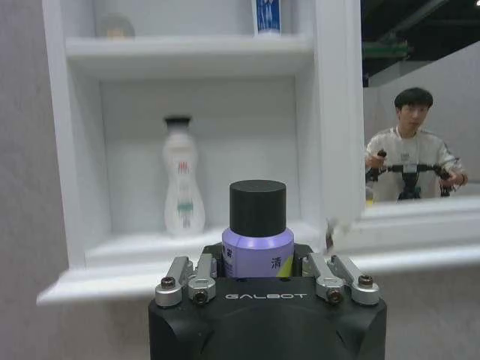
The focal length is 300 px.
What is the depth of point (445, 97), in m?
0.379
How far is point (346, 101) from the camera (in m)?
0.314
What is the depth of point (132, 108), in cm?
40.1
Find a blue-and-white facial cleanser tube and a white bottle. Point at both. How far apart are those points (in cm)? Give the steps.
Blue-and-white facial cleanser tube: at (268, 15), depth ~ 36.7 cm
White bottle: at (184, 188), depth ~ 35.5 cm
Difference in the image plane ~ 24.0 cm
Depth difference = 36.7 - 35.5 = 1.2 cm
Distance = sqrt(difference in the image plane**2 + depth difference**2) = sqrt(24.0**2 + 1.2**2) = 24.0 cm
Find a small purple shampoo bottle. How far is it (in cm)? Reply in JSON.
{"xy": [256, 226], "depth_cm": 17.8}
